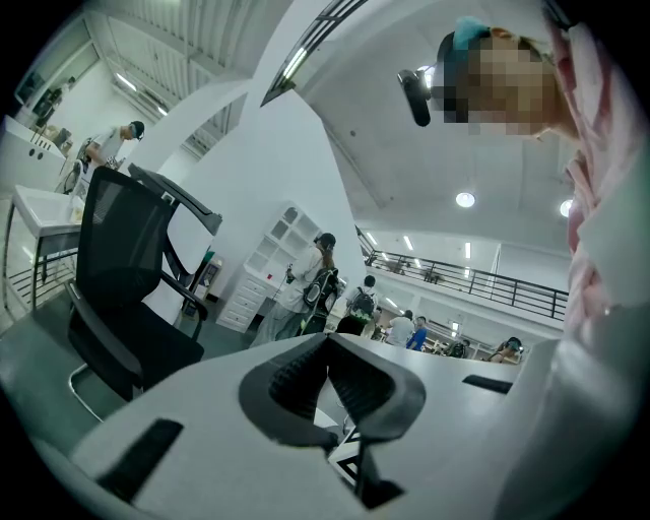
Operator: How much is the distance from the surface at 265,197 to the surface at 399,191, in cm?
Robot: About 557 cm
Operator: Depth reading at the surface at 231,302, in cm?
Robot: About 156 cm
Operator: The surface at 236,228 to the surface at 291,144, how far, in cm?
Robot: About 158 cm
Operator: Tell me the distance from the viewpoint to the surface at 348,251. Give it in cm.
Robot: About 325 cm
Operator: Say the depth of the surface at 236,228. Give it in cm.
Robot: About 191 cm
Operator: Estimate the true distance between the surface at 229,321 and the surface at 348,251. Give it in cm.
Robot: About 253 cm
Operator: depth check: the surface at 399,191 vs the surface at 291,144, which is farther
Robot: The surface at 399,191
Operator: The surface at 265,197 is how far from the camera, in cm?
Robot: About 205 cm
